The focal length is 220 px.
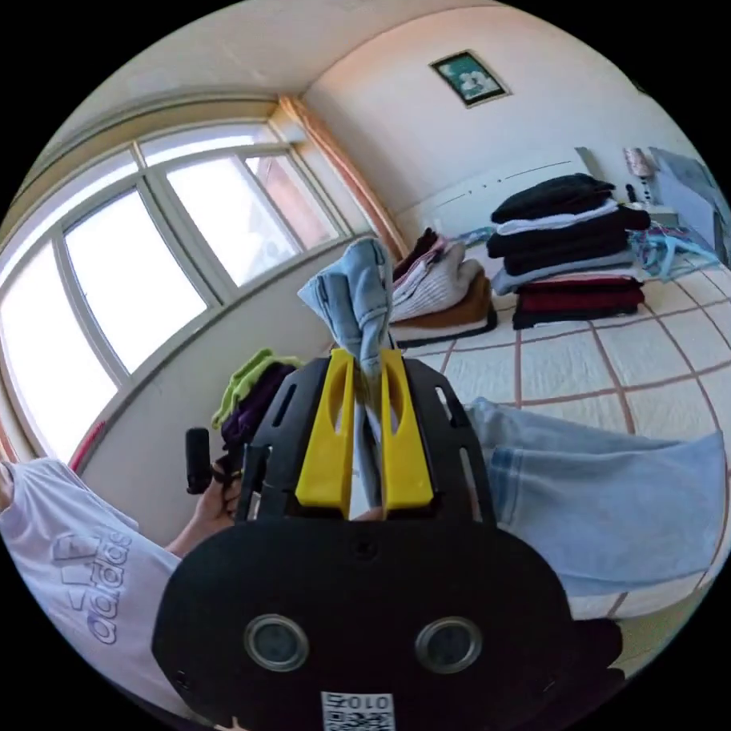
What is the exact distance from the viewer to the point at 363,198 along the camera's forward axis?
5.728ft

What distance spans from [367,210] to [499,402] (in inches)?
81.10

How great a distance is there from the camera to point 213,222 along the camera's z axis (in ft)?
3.716

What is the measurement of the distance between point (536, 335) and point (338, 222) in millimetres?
2193

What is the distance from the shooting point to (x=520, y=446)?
276mm

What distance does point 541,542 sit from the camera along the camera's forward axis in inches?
6.41

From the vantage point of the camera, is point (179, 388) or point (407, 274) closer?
point (407, 274)

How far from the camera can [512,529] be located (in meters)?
0.199

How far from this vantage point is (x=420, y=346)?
750 millimetres

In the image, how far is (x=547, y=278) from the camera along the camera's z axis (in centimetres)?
40.1

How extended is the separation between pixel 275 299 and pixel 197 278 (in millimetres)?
493

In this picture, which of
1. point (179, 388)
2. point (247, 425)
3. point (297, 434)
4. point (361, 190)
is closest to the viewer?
point (297, 434)

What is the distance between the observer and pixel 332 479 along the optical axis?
0.206 ft

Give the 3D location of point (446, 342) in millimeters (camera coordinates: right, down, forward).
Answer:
(254, -75, 679)

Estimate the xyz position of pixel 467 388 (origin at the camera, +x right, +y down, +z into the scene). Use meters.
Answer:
(0.232, 0.050, 0.475)

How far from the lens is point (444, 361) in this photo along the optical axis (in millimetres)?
607

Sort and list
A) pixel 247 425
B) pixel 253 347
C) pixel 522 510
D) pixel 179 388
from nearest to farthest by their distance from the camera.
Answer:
1. pixel 522 510
2. pixel 247 425
3. pixel 179 388
4. pixel 253 347

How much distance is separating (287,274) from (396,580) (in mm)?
1536

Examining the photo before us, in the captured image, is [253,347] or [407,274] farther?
[253,347]

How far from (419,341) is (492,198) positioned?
190.1cm

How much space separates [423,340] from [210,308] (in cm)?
112.2

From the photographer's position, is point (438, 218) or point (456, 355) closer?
point (456, 355)

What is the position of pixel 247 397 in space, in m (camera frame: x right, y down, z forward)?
(-0.355, 0.091, 0.613)
